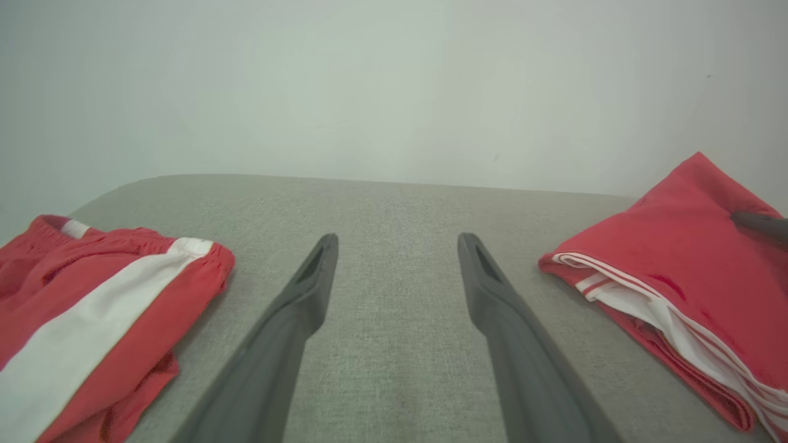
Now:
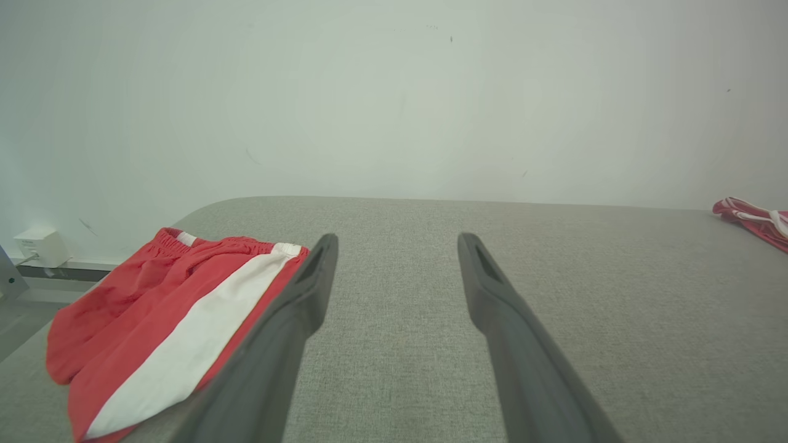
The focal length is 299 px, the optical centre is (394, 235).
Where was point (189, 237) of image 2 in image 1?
[80, 227]
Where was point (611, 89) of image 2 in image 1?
[589, 68]
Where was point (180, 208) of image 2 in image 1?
[104, 188]
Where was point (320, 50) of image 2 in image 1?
[264, 1]
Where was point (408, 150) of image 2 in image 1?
[369, 126]
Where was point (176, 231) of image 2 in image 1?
[61, 219]
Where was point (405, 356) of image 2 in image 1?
[339, 391]
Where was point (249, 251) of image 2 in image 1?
[136, 250]
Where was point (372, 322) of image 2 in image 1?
hidden
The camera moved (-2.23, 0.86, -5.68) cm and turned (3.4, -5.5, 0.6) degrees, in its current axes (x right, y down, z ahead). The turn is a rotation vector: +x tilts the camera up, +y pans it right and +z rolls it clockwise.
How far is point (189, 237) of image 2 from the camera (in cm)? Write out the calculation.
Match in image 1: (80, 227)
Lens distortion: too large to triangulate
Estimated depth ≈ 33.1 cm
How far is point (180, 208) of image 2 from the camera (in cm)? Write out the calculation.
Match in image 1: (104, 188)
Lens distortion: too large to triangulate
Estimated depth ≈ 68.5 cm
